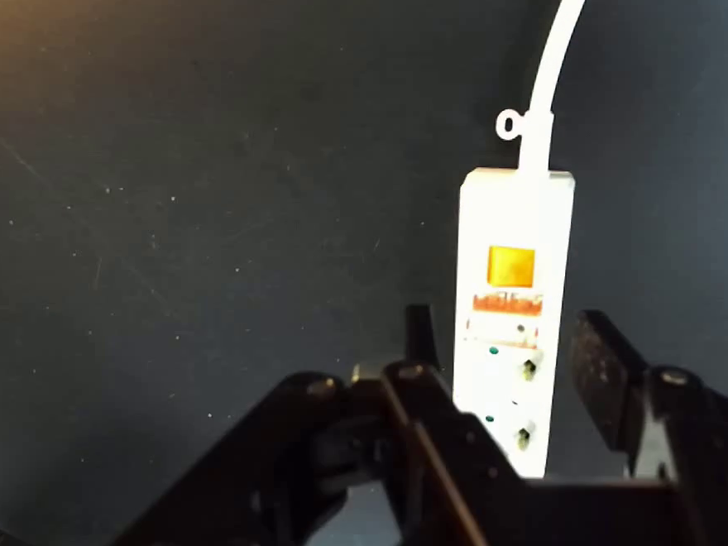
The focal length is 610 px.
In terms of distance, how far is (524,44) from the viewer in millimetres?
286

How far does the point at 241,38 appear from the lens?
0.330 metres

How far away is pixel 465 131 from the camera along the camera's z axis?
309mm

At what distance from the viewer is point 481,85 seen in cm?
29.9

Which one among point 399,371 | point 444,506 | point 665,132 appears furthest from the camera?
point 665,132

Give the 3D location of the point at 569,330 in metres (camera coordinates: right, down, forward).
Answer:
(0.114, 0.032, 0.329)

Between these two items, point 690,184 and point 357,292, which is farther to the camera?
point 357,292

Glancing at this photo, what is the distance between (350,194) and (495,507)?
275mm

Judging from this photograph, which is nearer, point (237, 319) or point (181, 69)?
point (181, 69)

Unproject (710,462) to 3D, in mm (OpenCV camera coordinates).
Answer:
(53, 29, 89)

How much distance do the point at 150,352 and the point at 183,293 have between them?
0.191 ft

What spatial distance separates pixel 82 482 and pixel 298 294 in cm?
27.7

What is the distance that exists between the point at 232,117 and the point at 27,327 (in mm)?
241

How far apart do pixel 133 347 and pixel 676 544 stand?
40.9 cm

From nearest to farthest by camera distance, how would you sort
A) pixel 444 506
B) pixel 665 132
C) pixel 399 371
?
pixel 444 506
pixel 399 371
pixel 665 132

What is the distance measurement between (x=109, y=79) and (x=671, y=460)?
36.4 cm

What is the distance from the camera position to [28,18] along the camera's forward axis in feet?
1.202

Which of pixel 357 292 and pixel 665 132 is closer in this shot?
pixel 665 132

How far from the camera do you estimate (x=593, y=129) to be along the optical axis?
11.36 inches

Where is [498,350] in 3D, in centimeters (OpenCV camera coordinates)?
(6.9, 4.0, 30.9)

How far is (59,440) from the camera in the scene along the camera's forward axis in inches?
19.47

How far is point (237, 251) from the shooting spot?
379 mm

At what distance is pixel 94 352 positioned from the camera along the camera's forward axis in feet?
1.470
